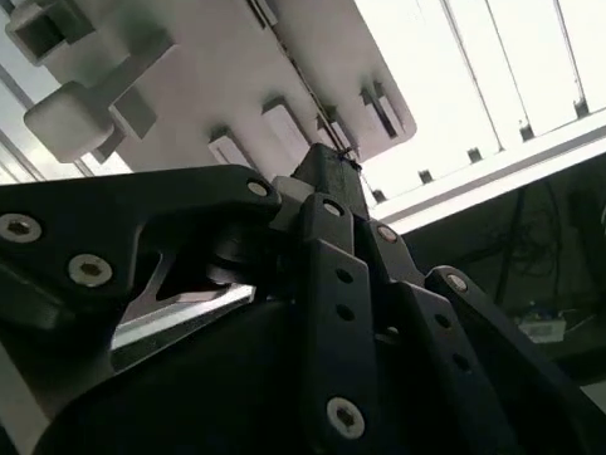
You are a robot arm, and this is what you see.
camera-to-pixel x=252, y=72 distance: 13.4 inches
pixel x=89, y=81 z distance from camera: 13.7 inches
pixel x=279, y=115 depth: 13.7 inches
closer to camera (pixel x=495, y=143 vs pixel x=568, y=285): pixel x=495, y=143
estimated 3D distance, pixel x=495, y=143 to pixel x=89, y=81: 11.9 inches
depth of pixel x=82, y=74: 13.6 inches
point-to-point distance pixel x=396, y=76–pixel x=279, y=115: 3.4 inches
pixel x=396, y=76 distance from viewpoint: 13.6 inches
